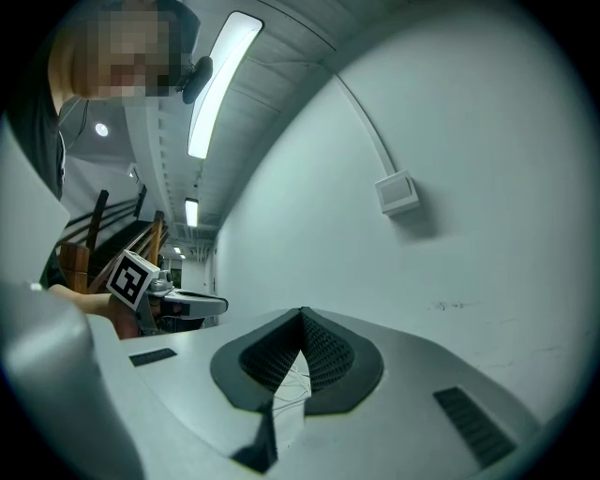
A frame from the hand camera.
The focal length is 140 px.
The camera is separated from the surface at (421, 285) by 24.3 centimetres.
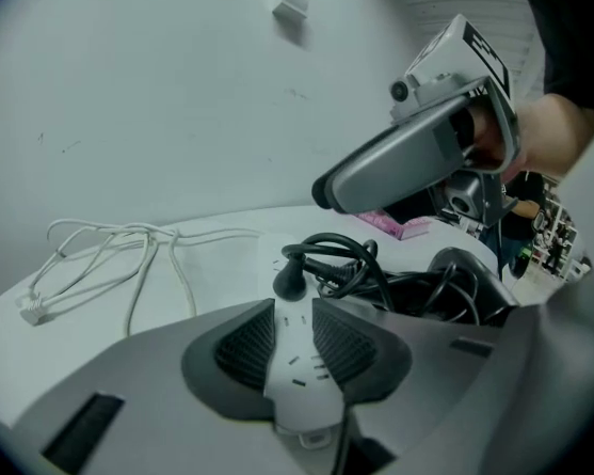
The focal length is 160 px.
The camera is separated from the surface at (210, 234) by 26.4 centimetres.
